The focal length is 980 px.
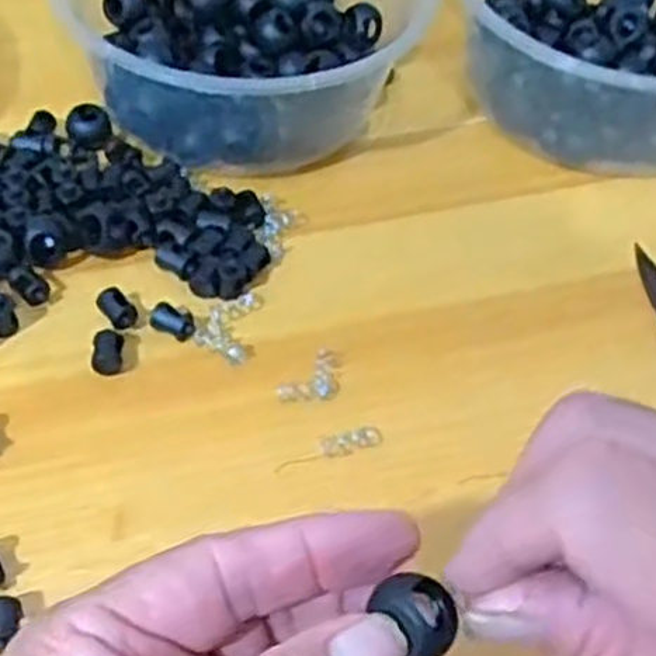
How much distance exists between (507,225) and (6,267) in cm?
18.4

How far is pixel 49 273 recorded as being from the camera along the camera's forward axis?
0.332 metres

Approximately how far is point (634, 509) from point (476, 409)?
161 millimetres

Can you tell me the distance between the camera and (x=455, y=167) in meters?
0.397

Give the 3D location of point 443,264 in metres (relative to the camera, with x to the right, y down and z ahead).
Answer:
(0.041, -0.022, 0.361)

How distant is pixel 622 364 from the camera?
1.091ft

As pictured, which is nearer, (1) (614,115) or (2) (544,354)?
(2) (544,354)

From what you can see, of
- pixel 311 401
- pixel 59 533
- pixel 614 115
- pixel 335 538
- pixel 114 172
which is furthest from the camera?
pixel 614 115

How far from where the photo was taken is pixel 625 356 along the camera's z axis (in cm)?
33.6

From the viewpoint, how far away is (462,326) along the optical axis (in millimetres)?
343

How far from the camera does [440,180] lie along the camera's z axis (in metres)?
0.392

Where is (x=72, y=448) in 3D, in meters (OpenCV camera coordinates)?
(-0.078, 0.036, 0.290)

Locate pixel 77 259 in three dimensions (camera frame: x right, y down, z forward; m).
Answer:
(-0.088, -0.024, 0.340)

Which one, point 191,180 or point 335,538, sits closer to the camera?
point 335,538

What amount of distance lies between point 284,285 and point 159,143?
0.078 metres

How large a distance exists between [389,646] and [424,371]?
0.509 feet

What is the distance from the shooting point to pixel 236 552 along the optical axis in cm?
18.9

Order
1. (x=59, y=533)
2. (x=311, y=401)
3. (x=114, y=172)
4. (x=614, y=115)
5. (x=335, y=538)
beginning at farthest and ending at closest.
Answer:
(x=614, y=115)
(x=114, y=172)
(x=311, y=401)
(x=59, y=533)
(x=335, y=538)

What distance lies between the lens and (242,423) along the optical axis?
0.302 meters

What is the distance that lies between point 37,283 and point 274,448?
0.098 m

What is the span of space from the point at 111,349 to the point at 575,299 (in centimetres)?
16.4

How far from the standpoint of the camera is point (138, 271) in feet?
1.110

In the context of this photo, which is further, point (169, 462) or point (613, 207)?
point (613, 207)
